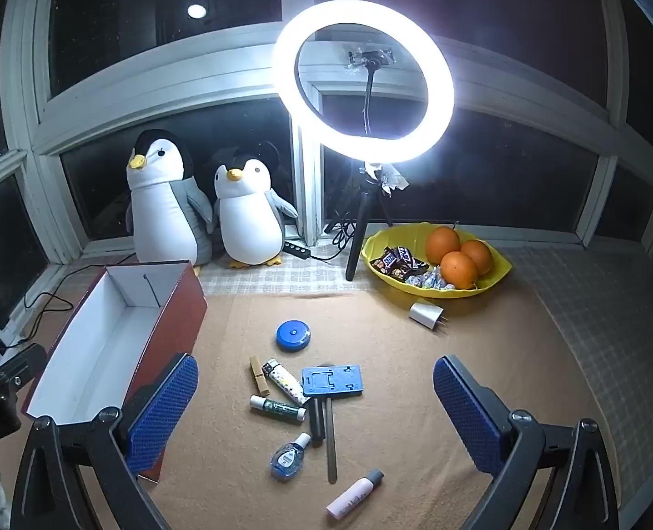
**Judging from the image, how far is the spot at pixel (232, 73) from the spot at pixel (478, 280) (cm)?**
Roughly 58.7 cm.

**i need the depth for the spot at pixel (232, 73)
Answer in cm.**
Roughly 37.8 cm.

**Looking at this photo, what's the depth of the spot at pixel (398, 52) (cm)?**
I'd estimate 34.7 cm.

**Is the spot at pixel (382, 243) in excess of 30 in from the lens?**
no

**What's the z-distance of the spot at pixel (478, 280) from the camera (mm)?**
489 mm or so.

